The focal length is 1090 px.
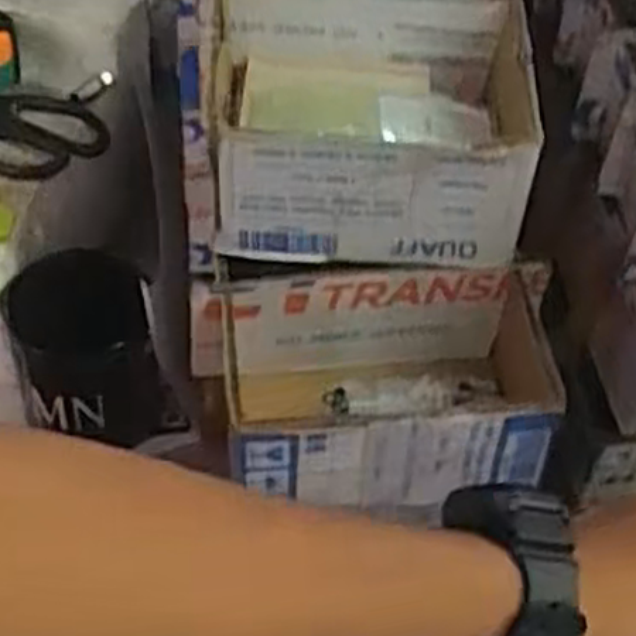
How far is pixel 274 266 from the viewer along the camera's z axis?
548mm

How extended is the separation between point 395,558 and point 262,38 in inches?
13.70

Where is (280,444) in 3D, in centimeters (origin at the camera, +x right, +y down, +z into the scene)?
(-1.7, 5.6, 49.2)

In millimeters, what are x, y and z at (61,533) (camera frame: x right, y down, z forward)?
(-69, 58, 300)

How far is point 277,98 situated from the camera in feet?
1.930

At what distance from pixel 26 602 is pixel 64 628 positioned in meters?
0.014

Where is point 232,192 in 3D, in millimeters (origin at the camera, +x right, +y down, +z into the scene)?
(-41, -60, 523)

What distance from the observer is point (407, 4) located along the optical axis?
598 mm

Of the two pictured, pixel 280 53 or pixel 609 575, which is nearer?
pixel 609 575

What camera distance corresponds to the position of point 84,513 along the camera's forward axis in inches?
11.97

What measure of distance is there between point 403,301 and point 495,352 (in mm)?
72

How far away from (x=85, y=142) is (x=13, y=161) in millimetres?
44

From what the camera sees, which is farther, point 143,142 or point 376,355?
point 143,142

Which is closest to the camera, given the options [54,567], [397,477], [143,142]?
[54,567]

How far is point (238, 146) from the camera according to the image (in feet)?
1.636

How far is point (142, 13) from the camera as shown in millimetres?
700

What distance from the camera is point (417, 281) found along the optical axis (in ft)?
1.825

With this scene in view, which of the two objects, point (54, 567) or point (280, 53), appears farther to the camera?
point (280, 53)

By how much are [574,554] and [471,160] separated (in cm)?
19.4

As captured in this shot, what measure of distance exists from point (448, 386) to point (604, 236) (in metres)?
0.122

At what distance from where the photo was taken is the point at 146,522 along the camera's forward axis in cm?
31.1

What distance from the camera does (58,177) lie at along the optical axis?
0.651 metres

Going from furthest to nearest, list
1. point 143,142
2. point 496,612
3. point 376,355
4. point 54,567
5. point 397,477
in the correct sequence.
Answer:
point 143,142
point 376,355
point 397,477
point 496,612
point 54,567
